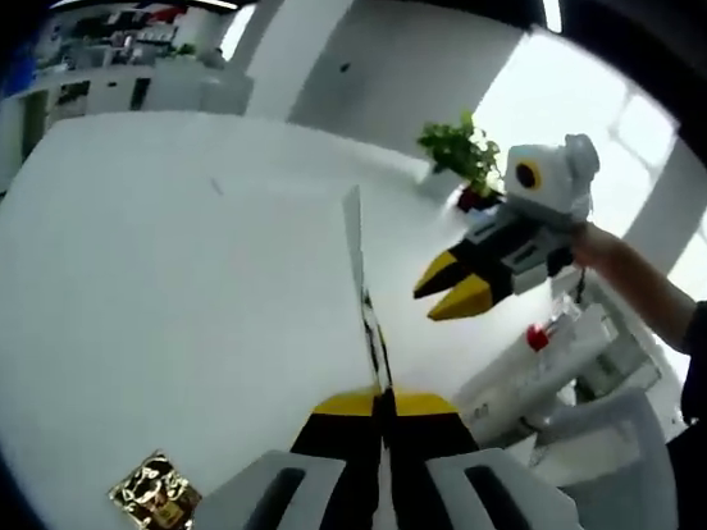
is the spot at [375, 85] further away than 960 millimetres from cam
Yes.
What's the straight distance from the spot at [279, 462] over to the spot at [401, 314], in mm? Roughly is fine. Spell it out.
Three hundred five millimetres.
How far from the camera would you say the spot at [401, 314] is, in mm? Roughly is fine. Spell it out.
Three hundred forty-seven millimetres.
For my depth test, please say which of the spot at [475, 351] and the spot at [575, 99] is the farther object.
The spot at [575, 99].
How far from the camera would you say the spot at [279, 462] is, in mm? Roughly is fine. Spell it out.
Fifty-four millimetres.
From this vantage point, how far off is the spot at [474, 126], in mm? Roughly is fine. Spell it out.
Nine hundred thirty millimetres.
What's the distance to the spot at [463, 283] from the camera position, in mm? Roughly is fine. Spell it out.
One hundred ninety-two millimetres.
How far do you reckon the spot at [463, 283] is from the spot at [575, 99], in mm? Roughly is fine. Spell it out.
Two thousand five hundred forty-eight millimetres.
